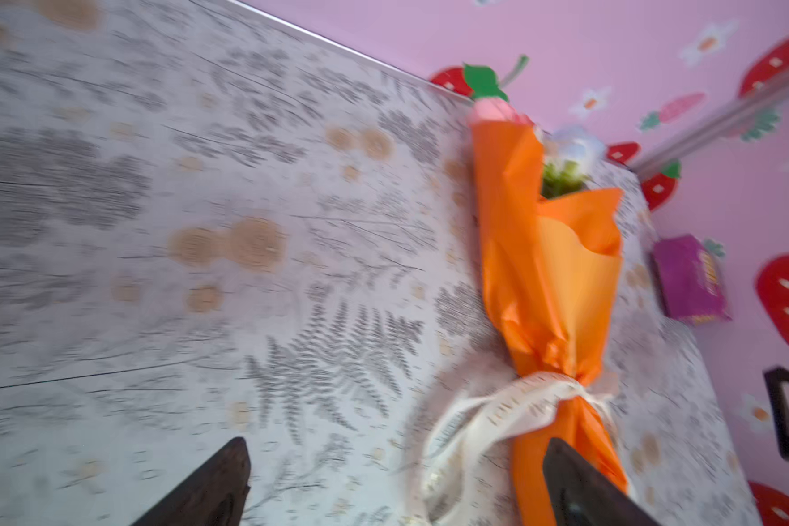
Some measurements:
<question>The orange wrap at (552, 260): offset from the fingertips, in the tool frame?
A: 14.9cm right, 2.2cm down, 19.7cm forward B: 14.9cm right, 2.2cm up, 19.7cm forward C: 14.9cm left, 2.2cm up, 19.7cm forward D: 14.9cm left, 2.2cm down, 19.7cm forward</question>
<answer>A</answer>
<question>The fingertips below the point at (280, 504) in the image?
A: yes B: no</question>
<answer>B</answer>
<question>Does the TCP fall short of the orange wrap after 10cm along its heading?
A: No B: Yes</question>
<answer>B</answer>
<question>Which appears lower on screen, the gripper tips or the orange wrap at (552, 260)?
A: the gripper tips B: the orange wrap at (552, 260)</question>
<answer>A</answer>
